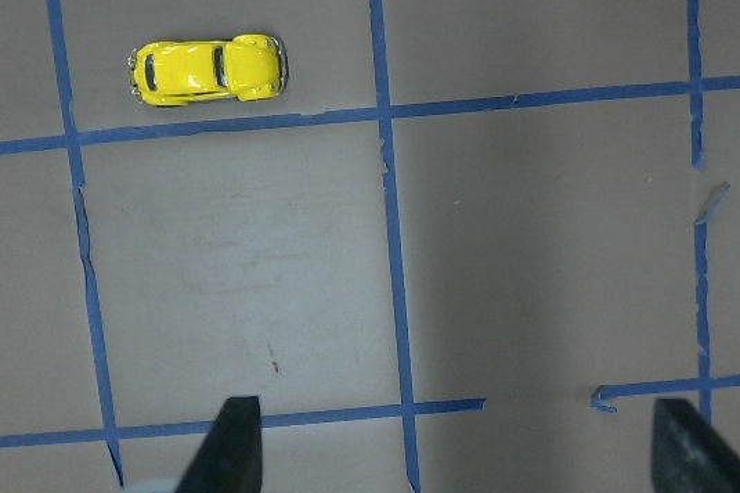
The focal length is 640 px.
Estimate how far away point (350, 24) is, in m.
0.49
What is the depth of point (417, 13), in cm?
48.6
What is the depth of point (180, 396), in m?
0.52
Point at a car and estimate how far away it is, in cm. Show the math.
Location: (246, 68)
Edges: (130, 77), (286, 64)
Apparent size = sqrt((286 - 130)**2 + (77 - 64)**2) = 157 px
Physical size ~ 11.2 cm
Distance from the camera = focal length * physical size / apparent size = 640 * 11.2 / 157 = 45.7 cm
